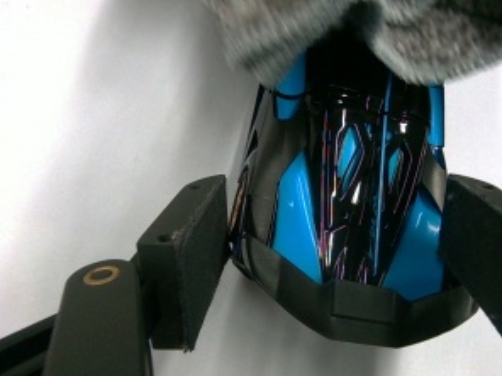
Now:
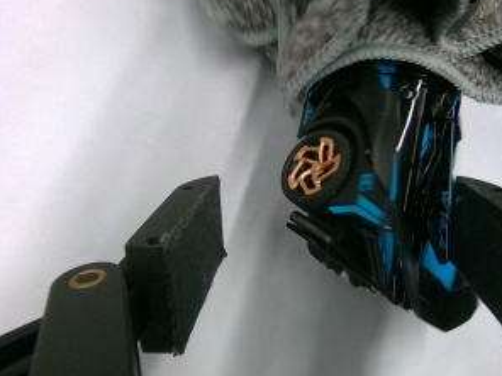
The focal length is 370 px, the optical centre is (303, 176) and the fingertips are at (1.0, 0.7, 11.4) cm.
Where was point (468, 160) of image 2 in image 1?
[475, 144]
